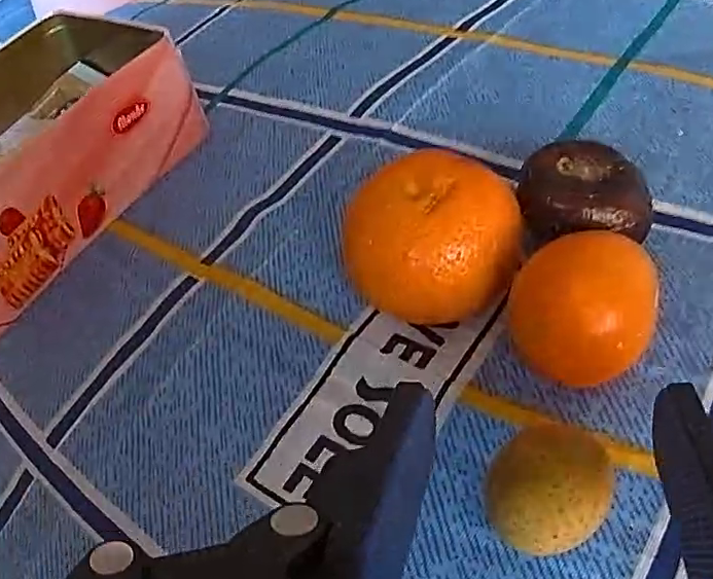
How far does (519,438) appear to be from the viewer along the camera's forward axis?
0.12 metres

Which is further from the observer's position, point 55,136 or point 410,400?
point 55,136

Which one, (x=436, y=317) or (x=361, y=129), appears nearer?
(x=436, y=317)

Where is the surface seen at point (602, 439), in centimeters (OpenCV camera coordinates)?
(5.4, 3.5, 13.2)

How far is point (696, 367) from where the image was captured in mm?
136

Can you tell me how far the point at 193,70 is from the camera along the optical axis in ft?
0.99

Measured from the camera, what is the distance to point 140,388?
0.18 meters

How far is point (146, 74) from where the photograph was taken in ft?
0.73

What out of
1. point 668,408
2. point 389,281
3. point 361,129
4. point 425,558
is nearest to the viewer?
point 668,408

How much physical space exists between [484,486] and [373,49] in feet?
0.69

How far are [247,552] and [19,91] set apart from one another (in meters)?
0.33

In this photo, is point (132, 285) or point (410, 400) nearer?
point (410, 400)

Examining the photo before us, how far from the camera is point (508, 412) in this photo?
0.14 m

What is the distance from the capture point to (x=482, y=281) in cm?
14.9

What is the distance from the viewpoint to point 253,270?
0.20 meters

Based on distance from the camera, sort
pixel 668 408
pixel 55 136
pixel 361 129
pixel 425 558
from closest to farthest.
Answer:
pixel 668 408 < pixel 425 558 < pixel 55 136 < pixel 361 129

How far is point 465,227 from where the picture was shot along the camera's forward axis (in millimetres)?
147

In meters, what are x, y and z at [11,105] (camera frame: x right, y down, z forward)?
(-0.206, -0.096, 0.315)

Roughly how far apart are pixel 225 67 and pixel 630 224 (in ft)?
0.71

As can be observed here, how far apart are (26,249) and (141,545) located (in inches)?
4.68

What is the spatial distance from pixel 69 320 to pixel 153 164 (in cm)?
7.2

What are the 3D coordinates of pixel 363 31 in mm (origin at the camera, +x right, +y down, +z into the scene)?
(-1, -122, 286)

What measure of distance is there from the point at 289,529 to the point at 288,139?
0.18 metres
